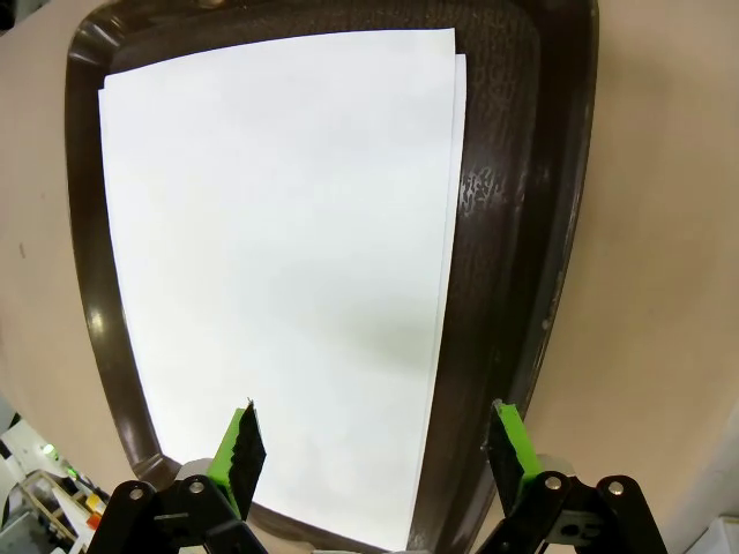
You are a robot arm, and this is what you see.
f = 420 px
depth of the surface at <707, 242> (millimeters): 133
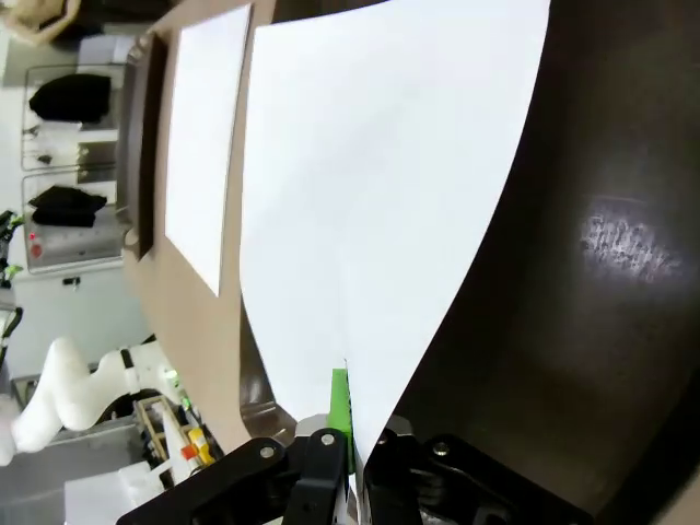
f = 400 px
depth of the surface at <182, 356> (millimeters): 569
